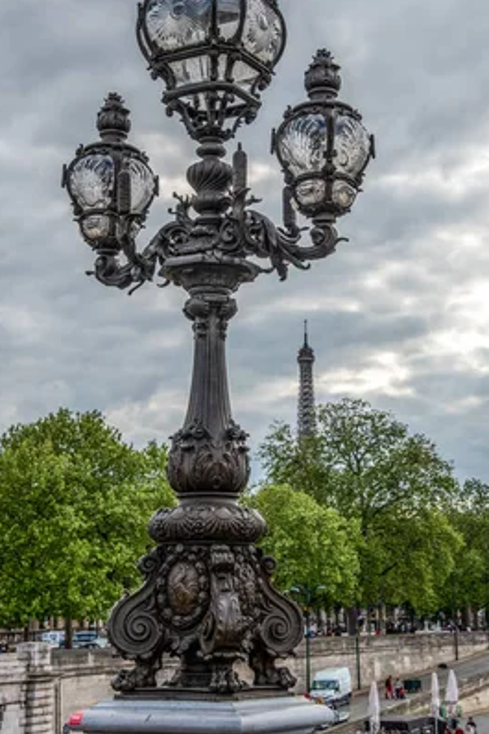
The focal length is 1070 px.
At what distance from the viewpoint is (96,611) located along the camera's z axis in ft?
138

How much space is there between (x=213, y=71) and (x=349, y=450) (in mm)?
58710

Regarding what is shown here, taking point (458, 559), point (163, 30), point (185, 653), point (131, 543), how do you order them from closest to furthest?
point (185, 653) < point (163, 30) < point (131, 543) < point (458, 559)

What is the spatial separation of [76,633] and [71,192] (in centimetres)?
6181

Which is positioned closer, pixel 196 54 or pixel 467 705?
pixel 196 54

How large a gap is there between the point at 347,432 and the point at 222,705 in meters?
59.3

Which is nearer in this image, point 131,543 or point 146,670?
point 146,670

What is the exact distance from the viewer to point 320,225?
5.98 meters

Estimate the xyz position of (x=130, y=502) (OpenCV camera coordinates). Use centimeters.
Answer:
(-464, 550, 4406)

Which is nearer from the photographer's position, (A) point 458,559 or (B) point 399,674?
(B) point 399,674

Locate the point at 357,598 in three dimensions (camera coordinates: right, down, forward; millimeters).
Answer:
(6465, 13267, 61920)

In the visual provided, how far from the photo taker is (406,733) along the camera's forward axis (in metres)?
39.3

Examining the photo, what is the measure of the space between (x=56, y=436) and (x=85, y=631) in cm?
2343

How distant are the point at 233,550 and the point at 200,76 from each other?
2.61 metres

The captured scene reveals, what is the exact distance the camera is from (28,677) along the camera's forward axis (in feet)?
125

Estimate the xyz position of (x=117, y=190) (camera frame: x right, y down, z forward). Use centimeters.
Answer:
(-78, -108, 655)

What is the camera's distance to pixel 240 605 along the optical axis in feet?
16.5

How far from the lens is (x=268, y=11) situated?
19.7 ft

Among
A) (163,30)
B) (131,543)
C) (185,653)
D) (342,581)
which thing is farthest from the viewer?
(342,581)

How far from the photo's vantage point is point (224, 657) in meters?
4.90

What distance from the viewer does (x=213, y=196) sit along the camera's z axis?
5.90 m

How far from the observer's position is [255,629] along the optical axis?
5083 mm

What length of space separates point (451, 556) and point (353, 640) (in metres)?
10.5
